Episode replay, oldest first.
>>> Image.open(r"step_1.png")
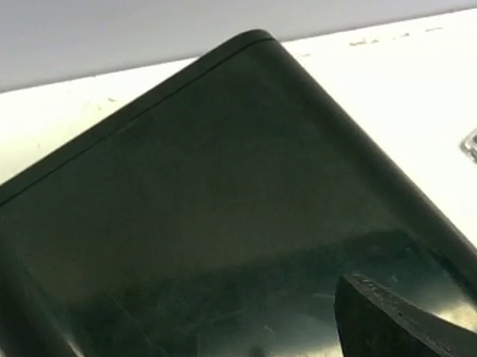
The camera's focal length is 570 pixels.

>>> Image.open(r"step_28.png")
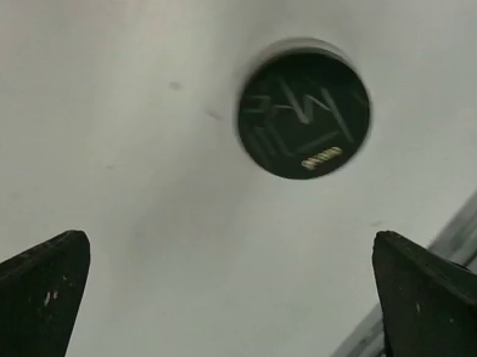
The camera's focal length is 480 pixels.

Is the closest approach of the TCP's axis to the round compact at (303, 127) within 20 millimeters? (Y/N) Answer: N
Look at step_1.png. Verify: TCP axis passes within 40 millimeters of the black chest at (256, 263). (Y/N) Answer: N
